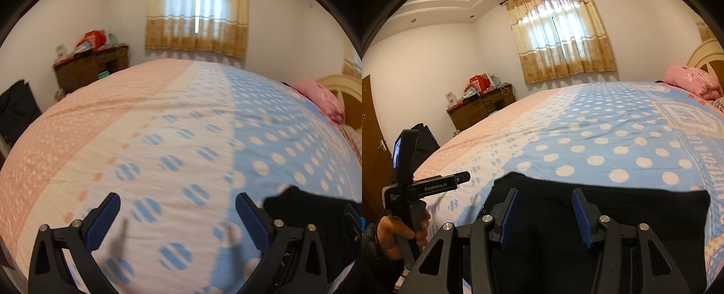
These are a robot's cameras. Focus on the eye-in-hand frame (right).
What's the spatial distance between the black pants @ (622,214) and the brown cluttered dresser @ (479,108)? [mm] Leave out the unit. 2098
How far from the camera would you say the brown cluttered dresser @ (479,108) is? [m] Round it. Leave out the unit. 1.79
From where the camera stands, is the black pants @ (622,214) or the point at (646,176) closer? black pants @ (622,214)
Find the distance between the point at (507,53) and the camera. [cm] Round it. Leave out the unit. 198
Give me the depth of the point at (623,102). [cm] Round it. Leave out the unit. 47
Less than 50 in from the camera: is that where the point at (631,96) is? Yep
